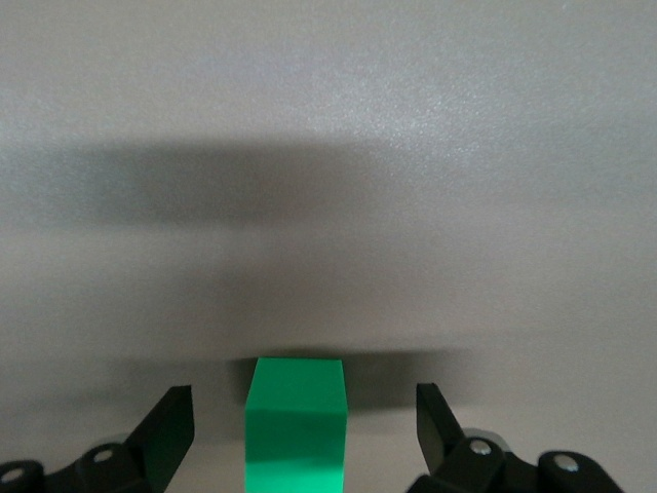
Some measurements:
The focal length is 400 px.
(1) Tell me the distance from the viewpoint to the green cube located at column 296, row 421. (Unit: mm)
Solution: Roughly 130 mm from the viewpoint.
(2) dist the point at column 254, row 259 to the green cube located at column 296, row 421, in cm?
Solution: It comes to 6 cm.
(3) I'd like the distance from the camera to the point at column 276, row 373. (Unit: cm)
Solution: It's roughly 15 cm from the lens.
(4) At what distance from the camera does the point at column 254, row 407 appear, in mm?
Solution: I'd say 132 mm.
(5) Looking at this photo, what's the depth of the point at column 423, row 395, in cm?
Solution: About 14 cm.
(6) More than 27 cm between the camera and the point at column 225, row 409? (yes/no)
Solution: No.
